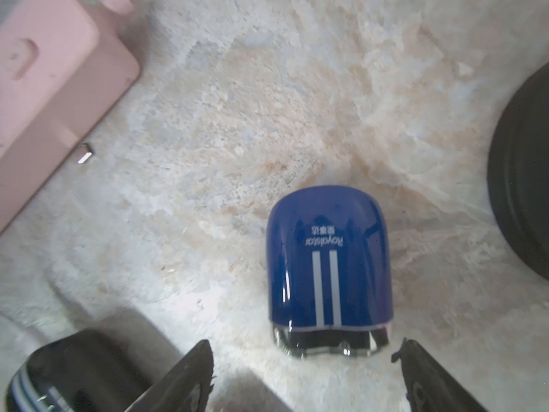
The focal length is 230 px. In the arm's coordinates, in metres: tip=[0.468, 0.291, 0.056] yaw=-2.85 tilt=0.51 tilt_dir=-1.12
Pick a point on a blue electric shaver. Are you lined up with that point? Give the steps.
Blue electric shaver: pixel (328, 264)
Spot straight below the gripper: (306, 350)
Offset right in the picture ≈ 0.009 m
Offset up in the picture ≈ 0.034 m
Picture right, in the arm's axes = (cos(yaw), sin(yaw)) = (cos(-2.85), sin(-2.85)) = (-0.958, -0.287)
Picture up, in the arm's axes = (-sin(yaw), cos(yaw)) = (0.287, -0.958)
Move = offset right × picture right + offset up × picture up = 0.009 × (-0.958, -0.287) + 0.034 × (0.287, -0.958) = (0.001, -0.035) m
Target = tip + move = (0.468, 0.291) + (0.001, -0.035) = (0.469, 0.256) m
Distance to move = √(0.001² + (-0.035)²) = 0.035 m
Lined up (within 0.02 m)? 0.035 ≥ 0.02, so no
